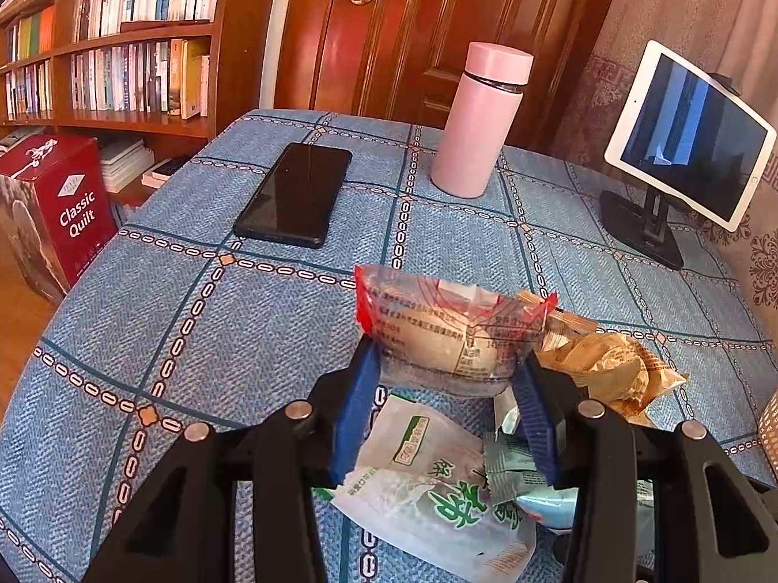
[request] Looking at this photo, what's the depth of the pink flask?
[reply] 29.4 cm
[request] Before I do anything, I need to know how wide the pink flask is.
[reply] 6.2 cm
[request] How far does the camera sit from the black phone?
[reply] 27.7 cm
